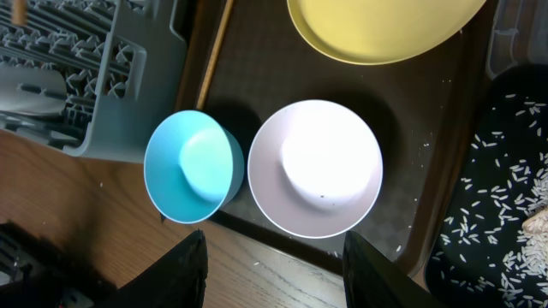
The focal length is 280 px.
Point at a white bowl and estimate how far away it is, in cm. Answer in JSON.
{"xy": [314, 165], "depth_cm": 28.3}
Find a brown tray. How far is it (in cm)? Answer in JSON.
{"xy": [413, 97], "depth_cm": 25.4}
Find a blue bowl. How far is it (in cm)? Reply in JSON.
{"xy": [193, 155], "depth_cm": 34.6}
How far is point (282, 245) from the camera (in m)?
0.294
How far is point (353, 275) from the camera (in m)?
0.088
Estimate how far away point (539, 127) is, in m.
0.217
